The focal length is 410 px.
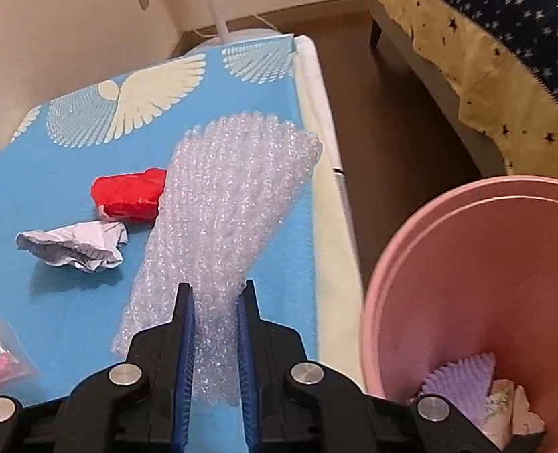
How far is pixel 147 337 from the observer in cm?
9.3

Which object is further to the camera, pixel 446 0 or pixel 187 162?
pixel 446 0

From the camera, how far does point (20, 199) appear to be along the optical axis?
0.410 m

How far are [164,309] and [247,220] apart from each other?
4.1 cm

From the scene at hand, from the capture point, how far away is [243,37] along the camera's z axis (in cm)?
132.5

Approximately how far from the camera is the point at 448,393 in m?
0.376

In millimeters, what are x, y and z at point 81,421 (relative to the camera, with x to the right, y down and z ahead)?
(-33, 35, 60)

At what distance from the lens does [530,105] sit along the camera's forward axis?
1.184ft

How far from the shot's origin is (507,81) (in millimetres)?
401

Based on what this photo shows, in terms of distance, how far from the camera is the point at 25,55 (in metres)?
0.585

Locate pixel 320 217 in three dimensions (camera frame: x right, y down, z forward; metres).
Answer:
(0.030, -0.006, 0.292)

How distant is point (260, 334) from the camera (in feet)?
0.315

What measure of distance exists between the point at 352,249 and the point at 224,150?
140mm

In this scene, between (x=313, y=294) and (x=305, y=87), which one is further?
(x=305, y=87)

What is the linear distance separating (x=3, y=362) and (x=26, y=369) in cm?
1.3

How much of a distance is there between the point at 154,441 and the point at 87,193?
378 mm

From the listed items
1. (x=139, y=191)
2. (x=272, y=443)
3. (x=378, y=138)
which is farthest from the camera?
(x=378, y=138)

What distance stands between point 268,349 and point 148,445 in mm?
36

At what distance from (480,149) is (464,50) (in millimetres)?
143

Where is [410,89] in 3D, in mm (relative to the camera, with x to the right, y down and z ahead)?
(376, -371, 1064)

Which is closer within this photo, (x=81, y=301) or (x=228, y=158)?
(x=228, y=158)

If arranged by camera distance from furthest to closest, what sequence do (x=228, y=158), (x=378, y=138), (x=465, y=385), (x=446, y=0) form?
(x=378, y=138)
(x=446, y=0)
(x=465, y=385)
(x=228, y=158)

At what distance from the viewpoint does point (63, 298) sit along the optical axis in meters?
0.293
